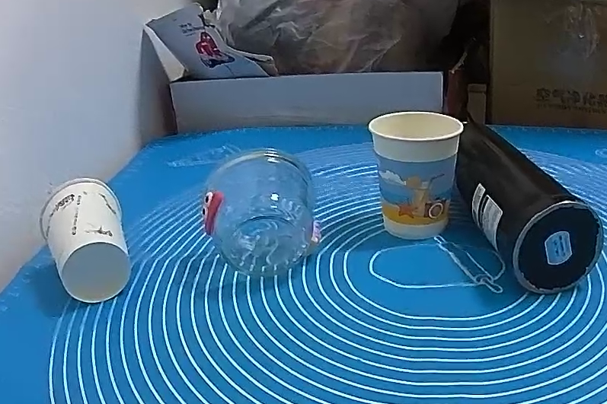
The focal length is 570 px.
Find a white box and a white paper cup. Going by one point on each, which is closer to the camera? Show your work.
White box: at (289, 100), depth ~ 69.1 cm
White paper cup: at (81, 217), depth ~ 36.7 cm
Compare the depths: 36.7 < 69.1
Closer to the camera: white paper cup
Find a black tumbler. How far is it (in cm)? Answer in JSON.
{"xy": [534, 224], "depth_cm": 33.9}
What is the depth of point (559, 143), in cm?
62.3
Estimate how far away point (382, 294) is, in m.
0.375
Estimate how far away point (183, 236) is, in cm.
45.6
